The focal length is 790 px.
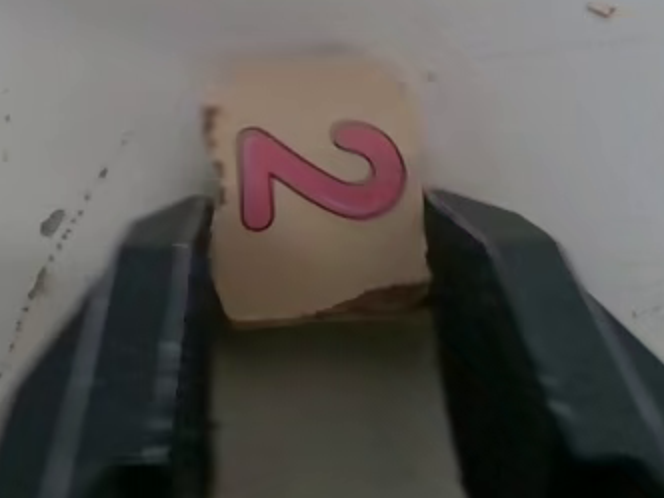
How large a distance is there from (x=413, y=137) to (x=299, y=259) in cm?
2.3

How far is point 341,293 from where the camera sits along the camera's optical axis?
9.5 cm

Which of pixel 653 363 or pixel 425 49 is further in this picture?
pixel 425 49

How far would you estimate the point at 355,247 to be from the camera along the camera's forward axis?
3.82 inches

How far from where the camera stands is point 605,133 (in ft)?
0.366

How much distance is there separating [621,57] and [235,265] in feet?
0.212

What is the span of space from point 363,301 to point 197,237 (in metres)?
0.022

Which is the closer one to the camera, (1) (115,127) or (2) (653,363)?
(2) (653,363)

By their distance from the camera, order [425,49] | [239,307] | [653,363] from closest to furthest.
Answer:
1. [653,363]
2. [239,307]
3. [425,49]

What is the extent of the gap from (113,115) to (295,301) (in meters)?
0.037

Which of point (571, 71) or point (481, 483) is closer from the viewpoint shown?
point (481, 483)

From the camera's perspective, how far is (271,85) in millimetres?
103

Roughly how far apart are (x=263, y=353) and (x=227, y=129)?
0.029 meters

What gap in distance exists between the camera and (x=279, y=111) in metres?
0.102

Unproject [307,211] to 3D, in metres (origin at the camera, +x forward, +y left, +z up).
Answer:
(0.098, 0.003, 0.005)

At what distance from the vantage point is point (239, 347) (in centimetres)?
9.9

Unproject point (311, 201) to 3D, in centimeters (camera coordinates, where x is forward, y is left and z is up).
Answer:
(9.8, 0.3, 0.6)

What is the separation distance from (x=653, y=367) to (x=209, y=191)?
5.7 cm

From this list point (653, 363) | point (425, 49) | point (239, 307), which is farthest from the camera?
point (425, 49)

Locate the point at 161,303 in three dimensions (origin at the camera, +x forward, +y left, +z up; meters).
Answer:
(0.073, 0.016, -0.005)

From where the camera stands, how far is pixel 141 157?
0.104 meters

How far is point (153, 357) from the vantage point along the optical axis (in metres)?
0.067

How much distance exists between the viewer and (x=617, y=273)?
0.105 m
